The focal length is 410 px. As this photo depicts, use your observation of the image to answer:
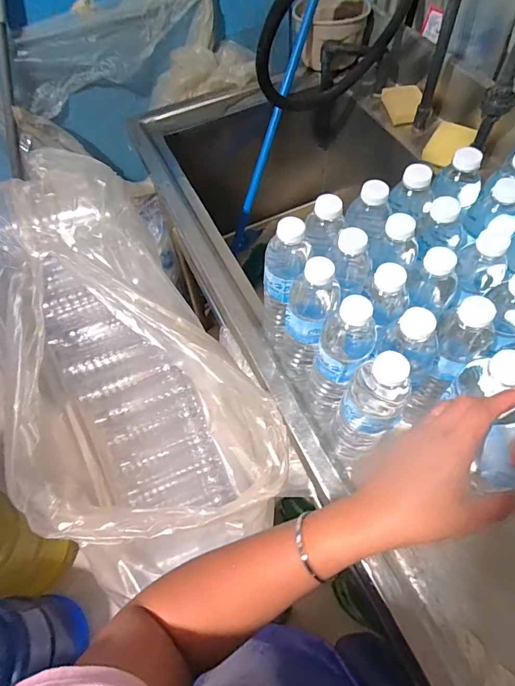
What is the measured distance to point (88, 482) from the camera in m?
0.66

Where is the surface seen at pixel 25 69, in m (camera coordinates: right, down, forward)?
(-0.521, -0.615, 0.924)

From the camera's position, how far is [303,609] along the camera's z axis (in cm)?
120.6

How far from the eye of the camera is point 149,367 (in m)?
0.79

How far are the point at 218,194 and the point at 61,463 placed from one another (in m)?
0.74

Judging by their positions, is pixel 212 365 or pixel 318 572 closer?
pixel 318 572

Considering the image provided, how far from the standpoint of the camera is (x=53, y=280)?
713mm

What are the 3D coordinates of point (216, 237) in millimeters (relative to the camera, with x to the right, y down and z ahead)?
(-72, -188, 729)

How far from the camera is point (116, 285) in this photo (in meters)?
0.58

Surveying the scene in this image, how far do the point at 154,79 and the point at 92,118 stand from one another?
188 millimetres

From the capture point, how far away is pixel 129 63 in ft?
3.29

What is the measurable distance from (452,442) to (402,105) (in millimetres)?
826

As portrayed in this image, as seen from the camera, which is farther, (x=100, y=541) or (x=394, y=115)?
(x=394, y=115)

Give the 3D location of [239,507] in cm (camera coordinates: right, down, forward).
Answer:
(-2.5, 22.4, 55.8)

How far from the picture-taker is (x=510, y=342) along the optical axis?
0.45 metres

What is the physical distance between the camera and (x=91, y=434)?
791 mm

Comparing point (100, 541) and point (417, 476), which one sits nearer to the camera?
point (417, 476)

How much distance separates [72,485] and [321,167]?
3.255 feet

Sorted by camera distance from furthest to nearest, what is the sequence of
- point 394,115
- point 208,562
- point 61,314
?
point 394,115
point 61,314
point 208,562

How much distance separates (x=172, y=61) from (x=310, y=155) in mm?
418

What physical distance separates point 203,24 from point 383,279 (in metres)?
0.93

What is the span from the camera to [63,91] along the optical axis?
100.2cm

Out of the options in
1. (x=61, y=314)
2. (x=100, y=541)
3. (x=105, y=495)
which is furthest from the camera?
(x=61, y=314)
